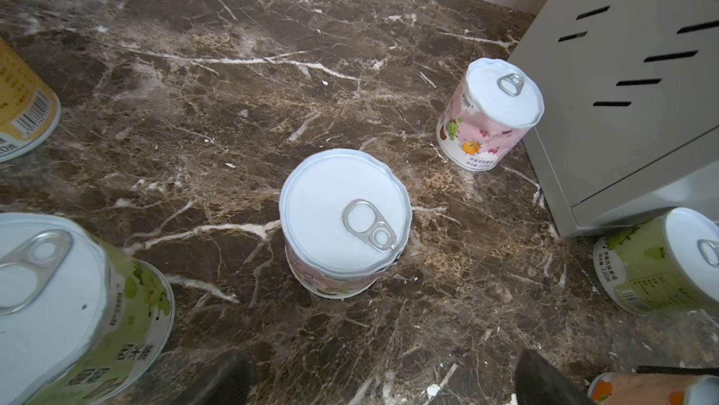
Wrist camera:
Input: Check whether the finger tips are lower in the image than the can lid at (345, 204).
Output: yes
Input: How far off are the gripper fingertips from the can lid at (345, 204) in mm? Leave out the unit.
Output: 83
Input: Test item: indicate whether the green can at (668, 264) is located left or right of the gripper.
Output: right
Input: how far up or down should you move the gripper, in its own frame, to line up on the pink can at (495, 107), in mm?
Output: 61 up
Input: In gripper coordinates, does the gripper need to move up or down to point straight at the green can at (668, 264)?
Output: down
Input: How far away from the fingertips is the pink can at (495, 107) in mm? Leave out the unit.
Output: 207
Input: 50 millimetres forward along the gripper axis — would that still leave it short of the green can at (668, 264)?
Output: yes
